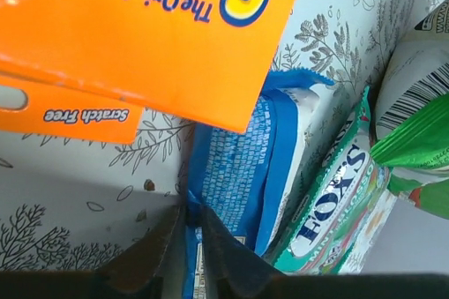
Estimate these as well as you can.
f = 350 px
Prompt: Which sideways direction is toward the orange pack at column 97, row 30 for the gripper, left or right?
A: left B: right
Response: A

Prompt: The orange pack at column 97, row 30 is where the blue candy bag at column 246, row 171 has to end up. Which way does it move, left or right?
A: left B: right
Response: A

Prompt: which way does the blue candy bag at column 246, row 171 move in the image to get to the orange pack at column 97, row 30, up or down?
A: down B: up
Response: B

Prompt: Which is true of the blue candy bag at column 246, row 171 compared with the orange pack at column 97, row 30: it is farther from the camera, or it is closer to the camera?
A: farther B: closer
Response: A

